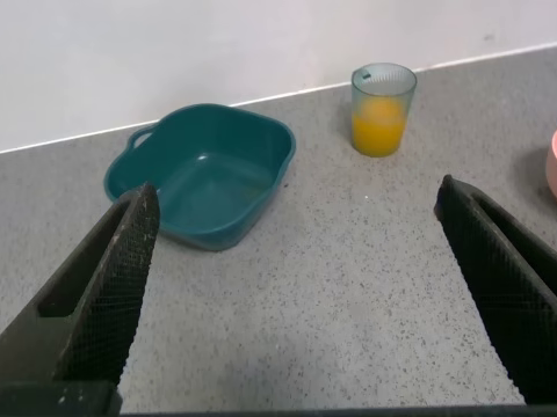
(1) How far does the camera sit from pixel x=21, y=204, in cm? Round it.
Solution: 55 centimetres
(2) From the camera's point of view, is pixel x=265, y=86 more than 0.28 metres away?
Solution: yep
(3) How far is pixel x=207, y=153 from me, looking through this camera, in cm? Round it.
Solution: 58 centimetres
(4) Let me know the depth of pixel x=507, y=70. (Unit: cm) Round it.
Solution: 68 centimetres
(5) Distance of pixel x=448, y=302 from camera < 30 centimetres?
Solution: nope
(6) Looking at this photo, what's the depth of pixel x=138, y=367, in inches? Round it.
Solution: 15 inches
